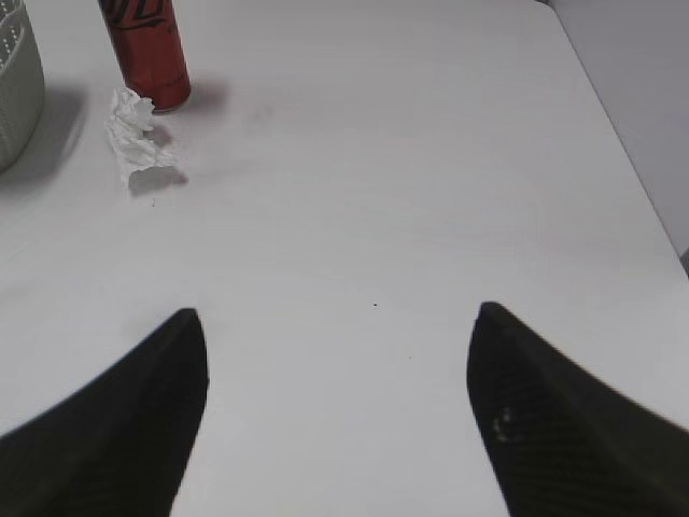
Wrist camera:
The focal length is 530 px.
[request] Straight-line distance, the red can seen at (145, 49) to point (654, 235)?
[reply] 16.7 inches
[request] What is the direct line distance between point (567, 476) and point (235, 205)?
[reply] 14.3 inches
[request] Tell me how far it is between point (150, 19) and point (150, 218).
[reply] 6.1 inches
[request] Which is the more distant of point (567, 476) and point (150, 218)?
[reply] point (150, 218)
